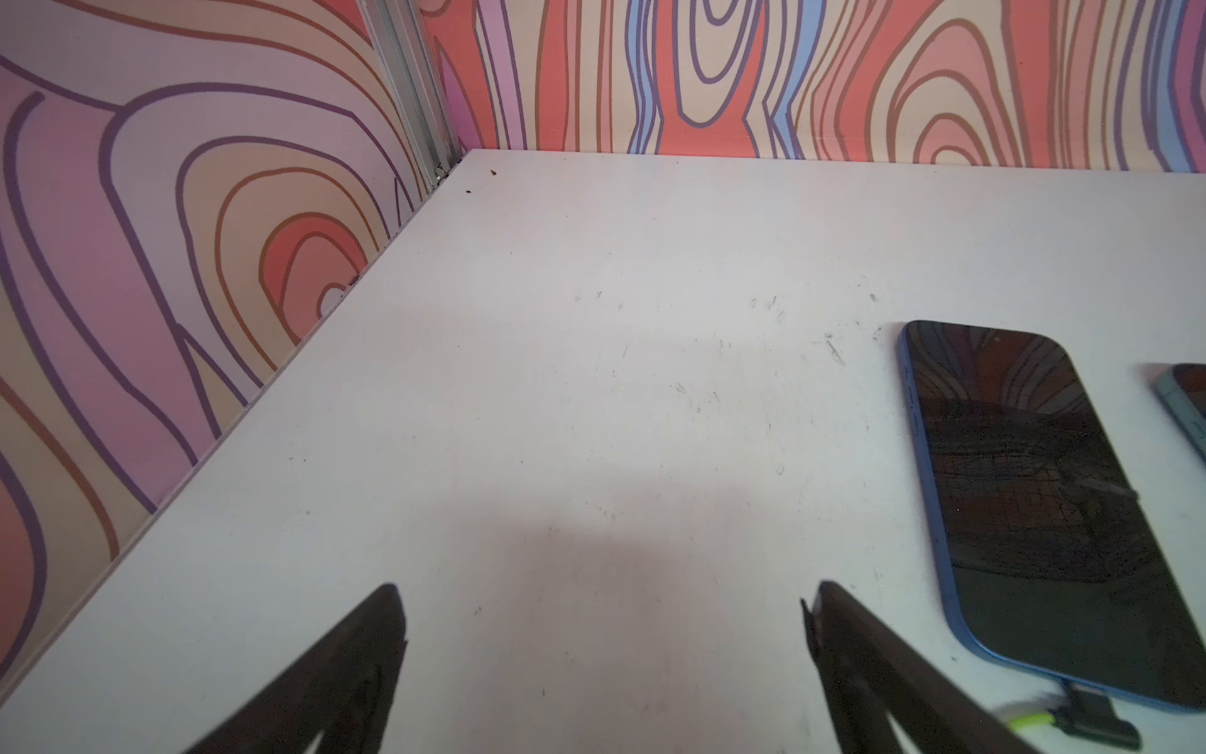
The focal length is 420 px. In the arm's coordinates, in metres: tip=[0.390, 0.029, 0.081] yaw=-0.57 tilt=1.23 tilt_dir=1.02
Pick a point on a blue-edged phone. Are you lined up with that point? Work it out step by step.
Blue-edged phone: at (1061, 598)
Spot straight below the gripper: (612, 674)
Error right in the picture ≈ 0.156 m
Error up in the picture ≈ 0.018 m
Picture right, in the arm's axes = (cos(yaw), sin(yaw)) = (cos(-0.57), sin(-0.57)) = (0.842, -0.540)
Picture up, in the arm's axes = (-sin(yaw), cos(yaw)) = (0.540, 0.842)
Move = error right × picture right + error up × picture up = 0.156 × (0.842, -0.540) + 0.018 × (0.540, 0.842) = (0.141, -0.069) m
Goal = tip + move = (0.390, 0.029) + (0.141, -0.069) = (0.531, -0.040) m
Length of the move = √(0.141² + (-0.069)²) = 0.157 m
Lined up (within 0.02 m)? 0.157 ≥ 0.02, so no
